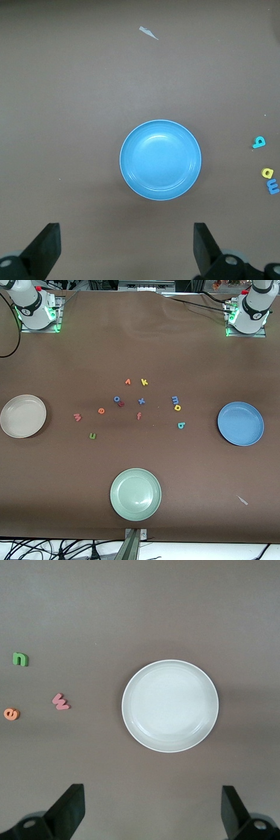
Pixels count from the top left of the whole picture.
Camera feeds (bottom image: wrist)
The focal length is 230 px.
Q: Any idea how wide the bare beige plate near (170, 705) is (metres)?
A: About 0.199 m.
